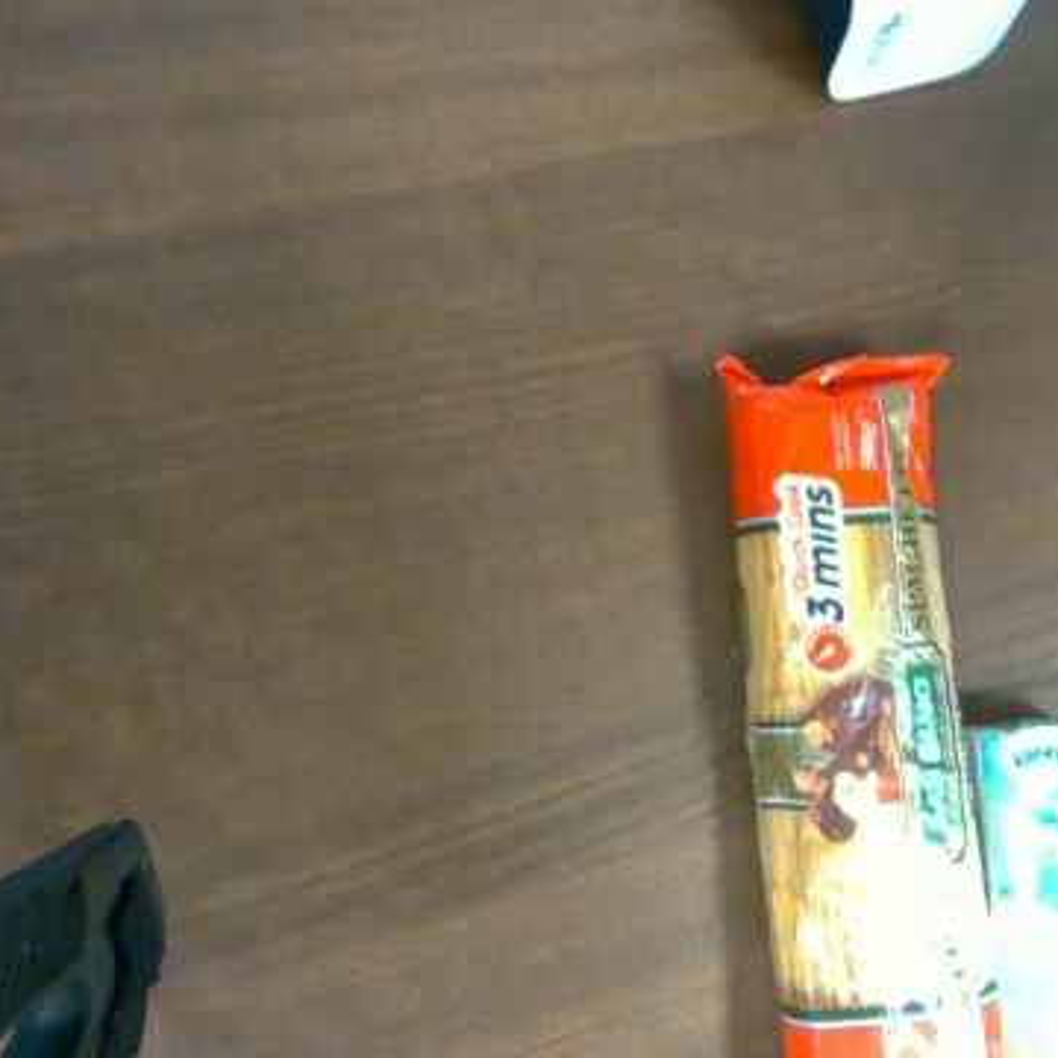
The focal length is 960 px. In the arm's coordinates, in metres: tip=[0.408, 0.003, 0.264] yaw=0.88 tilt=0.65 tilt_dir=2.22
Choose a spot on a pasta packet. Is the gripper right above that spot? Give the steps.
Pasta packet: pixel (856, 733)
Going straight down, the gripper lands at: (506, 745)
Gap right in the picture ~ 0.126 m
Gap up in the picture ~ 0.006 m
Picture right, in the arm's axes = (cos(yaw), sin(yaw)) = (cos(0.88), sin(0.88)) = (0.637, 0.771)
Picture up, in the arm's axes = (-sin(yaw), cos(yaw)) = (-0.771, 0.637)
Move = gap right * picture right + gap up * picture up = 0.126 * (0.637, 0.771) + 0.006 * (-0.771, 0.637) = (0.076, 0.101) m
Goal = tip + move = (0.408, 0.003) + (0.076, 0.101) = (0.484, 0.104) m
Length of the move = sqrt(0.076**2 + 0.101**2) = 0.126 m
Lined up (within 0.02 m)? 0.126 >= 0.02, so no
